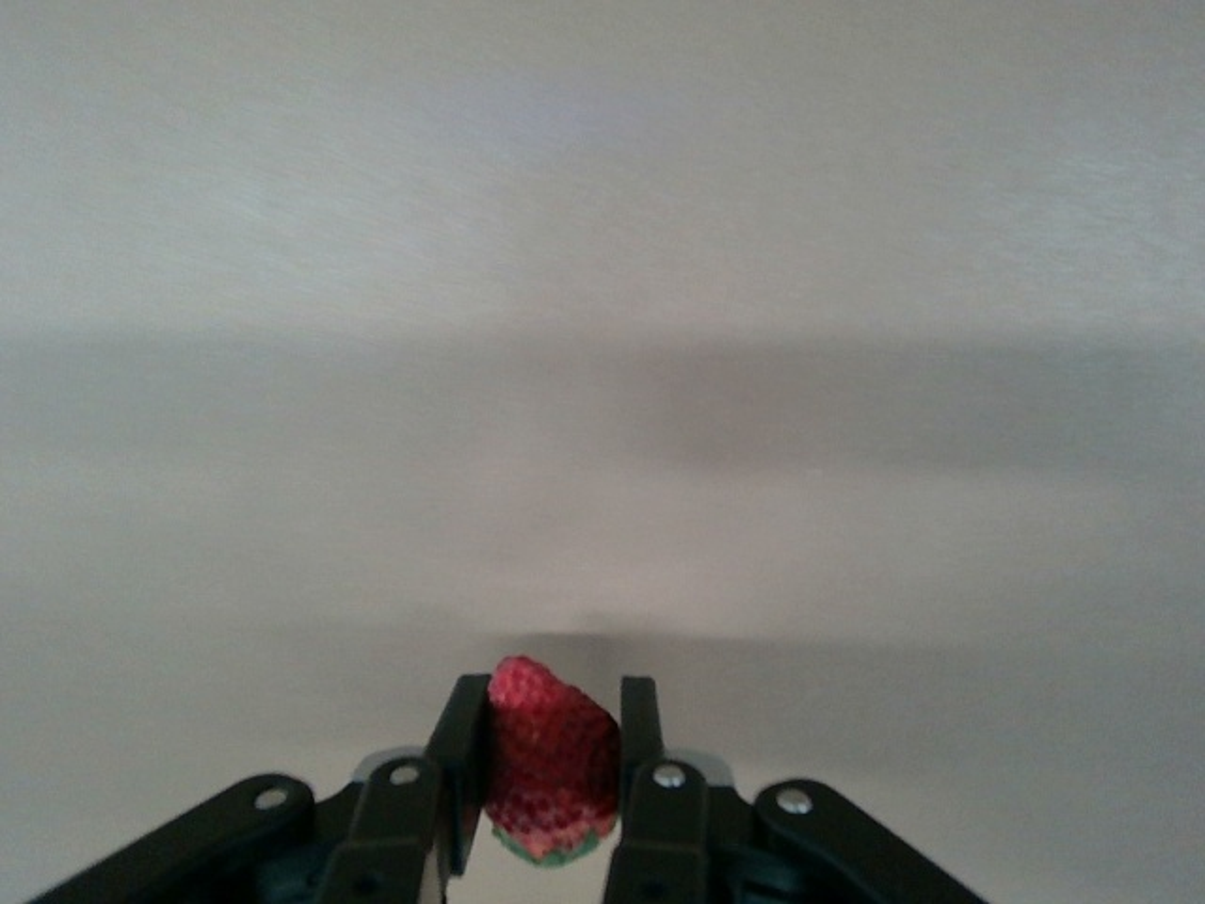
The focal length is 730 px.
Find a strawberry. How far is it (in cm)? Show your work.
Pixel: (554, 758)
Edges: (551, 865), (554, 677)
Size in the image = sqrt((554 - 551)^2 + (865 - 677)^2) = 188 px
True size: about 3.4 cm
Depth = focal length * true size / size in the image = 730 * 3.4 / 188 = 13.2 cm
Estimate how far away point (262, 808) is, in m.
0.11
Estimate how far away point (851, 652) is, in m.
0.18
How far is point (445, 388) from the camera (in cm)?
17.2
